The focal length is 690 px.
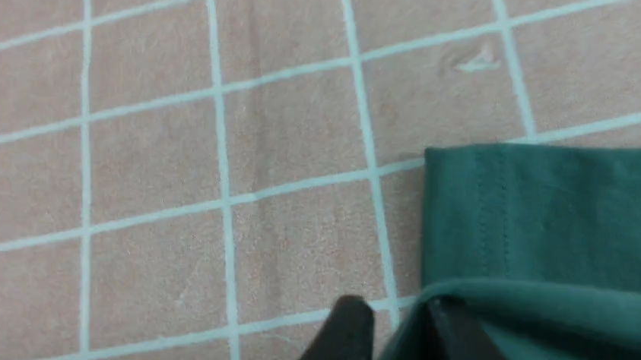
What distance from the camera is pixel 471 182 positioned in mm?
192

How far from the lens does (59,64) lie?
25.6cm

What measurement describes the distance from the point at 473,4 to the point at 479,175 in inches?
2.31

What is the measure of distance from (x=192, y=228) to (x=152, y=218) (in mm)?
15

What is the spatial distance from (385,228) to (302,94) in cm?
5.4

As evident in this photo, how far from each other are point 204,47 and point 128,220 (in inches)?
2.51

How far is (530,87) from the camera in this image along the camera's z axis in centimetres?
19.8

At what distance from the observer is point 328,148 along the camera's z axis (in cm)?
21.2

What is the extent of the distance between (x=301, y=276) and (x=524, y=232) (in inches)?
2.55

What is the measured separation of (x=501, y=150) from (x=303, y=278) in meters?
0.068

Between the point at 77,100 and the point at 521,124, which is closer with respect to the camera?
the point at 521,124

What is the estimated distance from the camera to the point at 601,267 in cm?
17.6

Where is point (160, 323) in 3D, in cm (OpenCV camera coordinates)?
(-4.7, 4.3, 21.0)

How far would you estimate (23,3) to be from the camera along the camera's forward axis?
0.894 feet

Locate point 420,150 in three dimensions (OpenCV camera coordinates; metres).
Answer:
(0.030, -0.009, 0.202)

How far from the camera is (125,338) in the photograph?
211 millimetres

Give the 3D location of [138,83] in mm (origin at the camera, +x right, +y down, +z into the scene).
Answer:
(-62, -33, 243)

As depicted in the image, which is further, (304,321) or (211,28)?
(211,28)

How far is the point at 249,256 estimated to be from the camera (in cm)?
20.8

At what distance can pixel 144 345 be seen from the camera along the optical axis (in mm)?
209

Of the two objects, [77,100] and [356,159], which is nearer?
[356,159]
